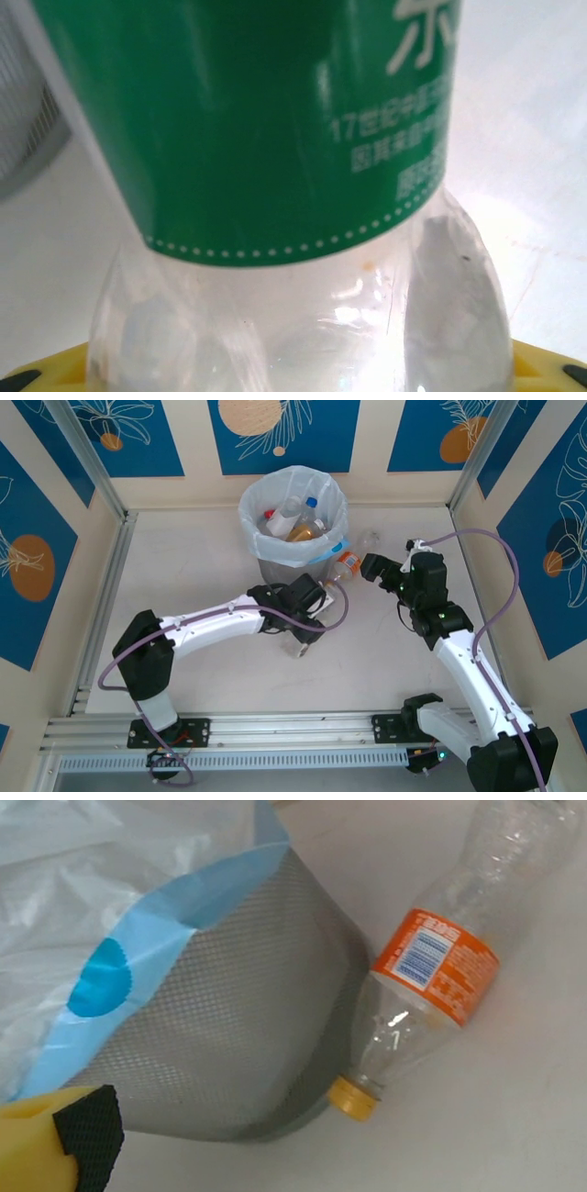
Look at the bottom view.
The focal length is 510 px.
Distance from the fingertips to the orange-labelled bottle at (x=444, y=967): 21 cm.
